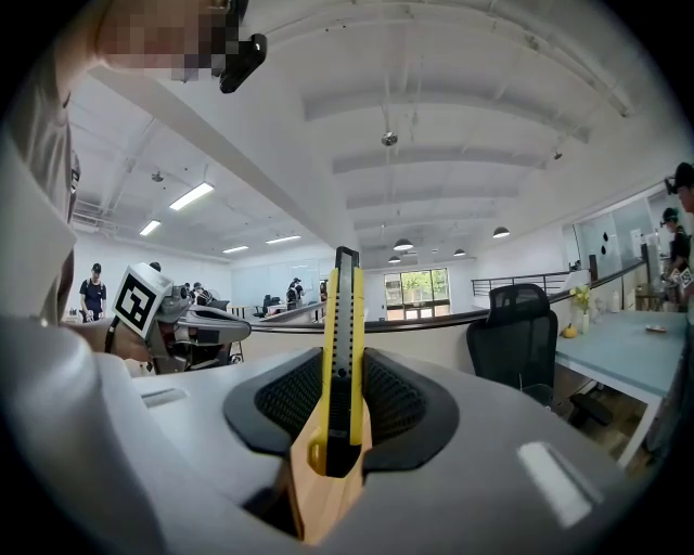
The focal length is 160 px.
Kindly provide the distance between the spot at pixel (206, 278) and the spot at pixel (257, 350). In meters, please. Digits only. 6.843
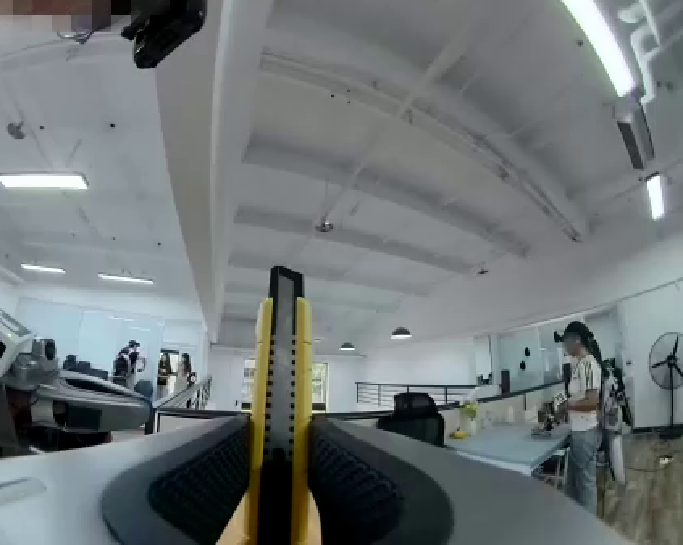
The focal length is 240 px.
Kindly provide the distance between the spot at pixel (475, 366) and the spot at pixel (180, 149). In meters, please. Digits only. 6.780
